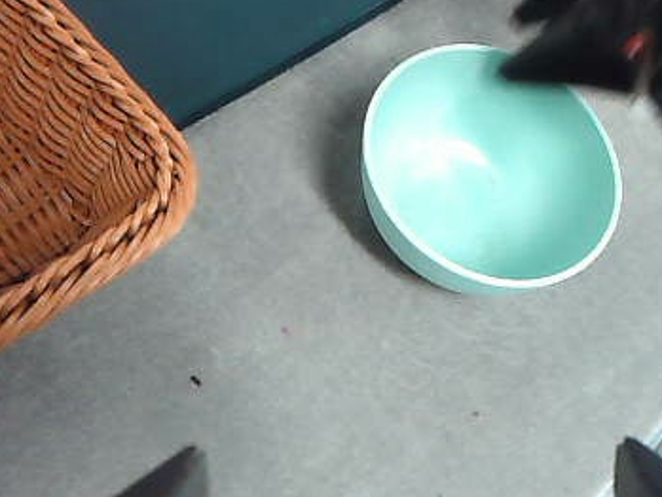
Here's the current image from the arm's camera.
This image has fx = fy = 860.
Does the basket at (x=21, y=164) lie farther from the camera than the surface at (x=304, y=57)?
No
